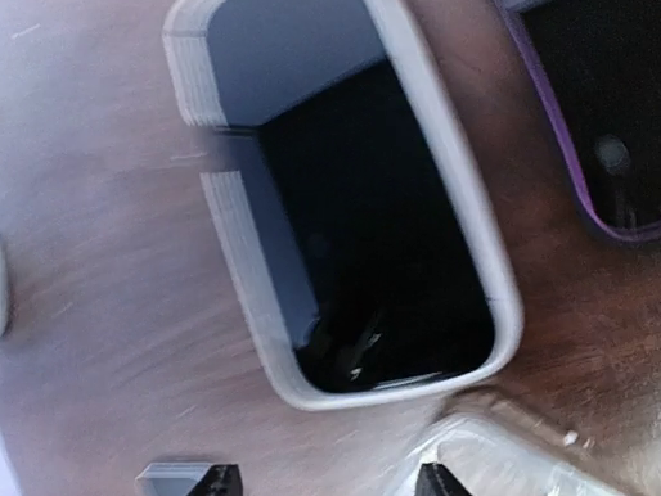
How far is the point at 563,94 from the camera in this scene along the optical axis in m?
0.09

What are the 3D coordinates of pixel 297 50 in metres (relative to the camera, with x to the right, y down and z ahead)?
(-0.010, -0.061, 0.125)

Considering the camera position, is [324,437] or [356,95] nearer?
[356,95]

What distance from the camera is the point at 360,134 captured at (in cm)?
12.4

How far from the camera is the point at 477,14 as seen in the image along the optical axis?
0.11m

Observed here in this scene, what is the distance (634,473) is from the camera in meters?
0.09

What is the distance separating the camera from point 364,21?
0.369 ft

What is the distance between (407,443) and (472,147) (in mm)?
91

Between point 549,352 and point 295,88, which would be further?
point 295,88

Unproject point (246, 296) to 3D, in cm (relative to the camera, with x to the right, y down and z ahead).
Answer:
(-3.1, 1.8, 15.7)

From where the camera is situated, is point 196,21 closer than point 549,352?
No

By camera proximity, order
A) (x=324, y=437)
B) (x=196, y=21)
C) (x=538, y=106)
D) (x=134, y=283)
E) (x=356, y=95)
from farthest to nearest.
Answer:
(x=134, y=283) > (x=196, y=21) > (x=324, y=437) > (x=356, y=95) > (x=538, y=106)

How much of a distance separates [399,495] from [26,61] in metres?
0.39

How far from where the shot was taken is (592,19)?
0.08m

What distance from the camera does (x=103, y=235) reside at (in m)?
0.21

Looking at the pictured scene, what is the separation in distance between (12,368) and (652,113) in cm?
47.3

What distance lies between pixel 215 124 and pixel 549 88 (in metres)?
0.12

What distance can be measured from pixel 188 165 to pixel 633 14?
161 millimetres

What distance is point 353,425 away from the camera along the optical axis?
13.7cm

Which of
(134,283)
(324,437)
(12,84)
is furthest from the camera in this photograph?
(12,84)

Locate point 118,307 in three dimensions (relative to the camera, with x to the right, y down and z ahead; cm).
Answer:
(-10.8, 3.0, 20.4)

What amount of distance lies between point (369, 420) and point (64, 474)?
0.31 m

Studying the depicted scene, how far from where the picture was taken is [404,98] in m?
0.12
